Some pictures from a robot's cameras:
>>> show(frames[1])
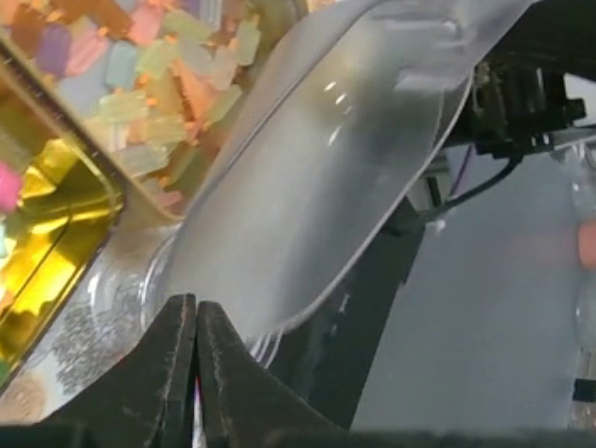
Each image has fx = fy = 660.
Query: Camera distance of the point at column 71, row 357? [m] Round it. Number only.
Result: 0.32
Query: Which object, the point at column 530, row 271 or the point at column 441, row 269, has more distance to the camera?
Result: point at column 530, row 271
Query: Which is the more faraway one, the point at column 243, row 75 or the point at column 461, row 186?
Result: point at column 461, row 186
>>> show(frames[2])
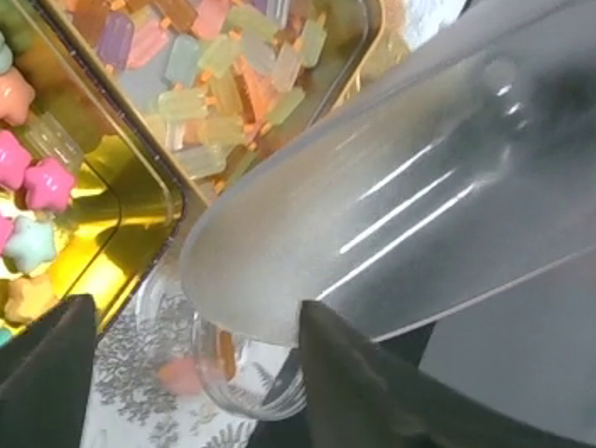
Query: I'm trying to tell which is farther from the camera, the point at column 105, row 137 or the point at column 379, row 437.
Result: point at column 105, row 137
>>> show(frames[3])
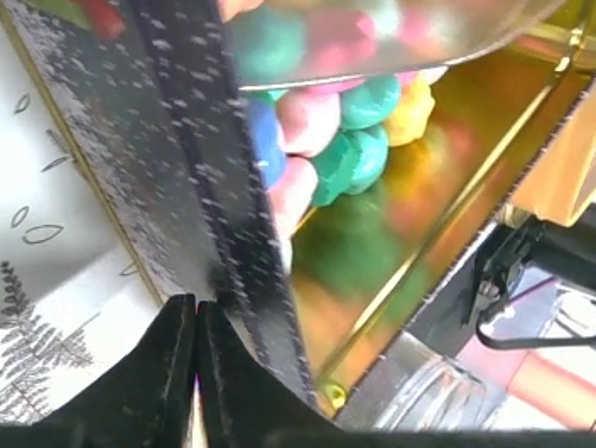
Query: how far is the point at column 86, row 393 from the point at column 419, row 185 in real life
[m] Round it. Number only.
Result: 0.17
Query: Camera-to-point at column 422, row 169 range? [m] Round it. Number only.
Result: 0.24
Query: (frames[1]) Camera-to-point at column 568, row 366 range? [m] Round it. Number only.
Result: 0.84
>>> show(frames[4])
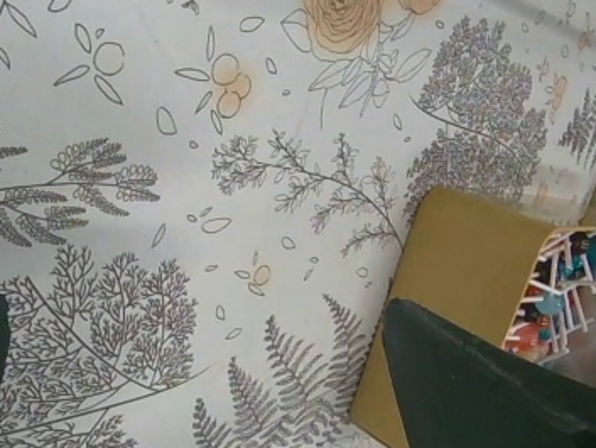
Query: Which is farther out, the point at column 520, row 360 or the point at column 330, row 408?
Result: point at column 330, row 408
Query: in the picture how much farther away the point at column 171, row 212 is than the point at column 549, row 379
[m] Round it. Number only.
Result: 0.08
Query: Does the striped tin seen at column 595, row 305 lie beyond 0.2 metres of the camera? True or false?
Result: true
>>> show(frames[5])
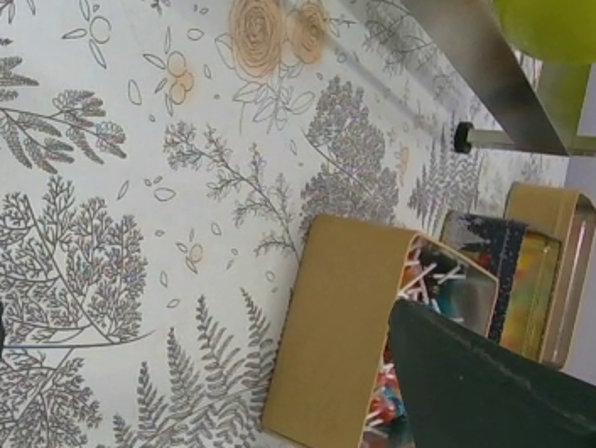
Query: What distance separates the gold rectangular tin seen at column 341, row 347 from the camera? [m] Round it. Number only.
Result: 0.31
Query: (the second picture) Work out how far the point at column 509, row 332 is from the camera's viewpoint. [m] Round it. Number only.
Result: 0.63
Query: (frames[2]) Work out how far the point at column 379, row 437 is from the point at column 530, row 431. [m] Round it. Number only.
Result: 0.02
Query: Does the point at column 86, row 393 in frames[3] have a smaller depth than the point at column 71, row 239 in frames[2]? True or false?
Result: true
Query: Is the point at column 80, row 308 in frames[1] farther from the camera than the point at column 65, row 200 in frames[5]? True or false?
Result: true
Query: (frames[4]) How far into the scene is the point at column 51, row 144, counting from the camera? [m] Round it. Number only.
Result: 0.15
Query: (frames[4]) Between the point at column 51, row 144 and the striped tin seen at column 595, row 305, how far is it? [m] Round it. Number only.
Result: 0.37
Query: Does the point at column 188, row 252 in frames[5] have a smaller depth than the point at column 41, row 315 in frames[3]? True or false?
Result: false
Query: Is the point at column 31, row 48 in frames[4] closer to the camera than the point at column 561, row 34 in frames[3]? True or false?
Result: true
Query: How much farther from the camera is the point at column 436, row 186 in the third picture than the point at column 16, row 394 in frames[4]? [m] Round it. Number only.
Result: 0.07
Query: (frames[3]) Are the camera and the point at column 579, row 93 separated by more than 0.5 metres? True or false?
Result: false
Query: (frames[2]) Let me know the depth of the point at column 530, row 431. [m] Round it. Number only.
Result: 0.08
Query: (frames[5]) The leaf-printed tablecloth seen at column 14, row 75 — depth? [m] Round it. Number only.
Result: 0.17
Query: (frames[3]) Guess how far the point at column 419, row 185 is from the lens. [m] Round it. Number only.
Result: 0.23
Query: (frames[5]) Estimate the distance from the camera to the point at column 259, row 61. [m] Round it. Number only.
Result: 0.27
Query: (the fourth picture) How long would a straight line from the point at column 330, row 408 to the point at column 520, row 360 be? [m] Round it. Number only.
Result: 0.18
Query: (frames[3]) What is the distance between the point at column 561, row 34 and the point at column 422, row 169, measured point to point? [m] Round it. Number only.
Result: 0.07
